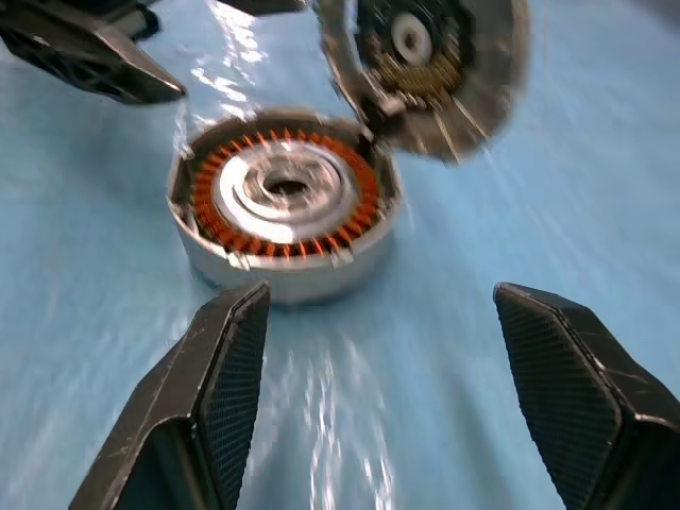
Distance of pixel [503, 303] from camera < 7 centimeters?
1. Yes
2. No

2.

